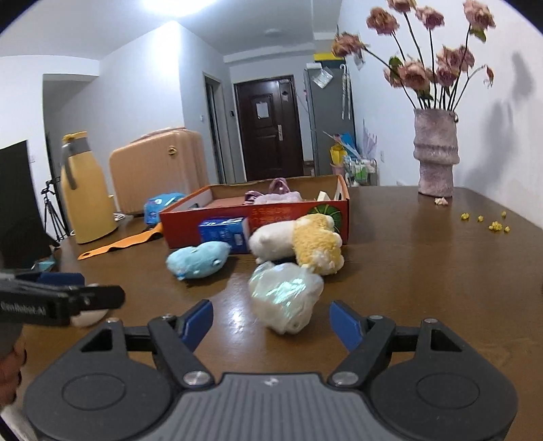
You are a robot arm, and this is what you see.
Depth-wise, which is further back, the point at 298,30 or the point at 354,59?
the point at 298,30
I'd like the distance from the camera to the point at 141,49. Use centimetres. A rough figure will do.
approximately 212 cm
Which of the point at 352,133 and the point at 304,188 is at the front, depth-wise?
the point at 304,188
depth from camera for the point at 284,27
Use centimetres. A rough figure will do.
approximately 272 cm
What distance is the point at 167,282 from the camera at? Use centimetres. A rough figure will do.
approximately 33 cm
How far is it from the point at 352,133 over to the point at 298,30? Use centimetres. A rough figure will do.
approximately 202 cm
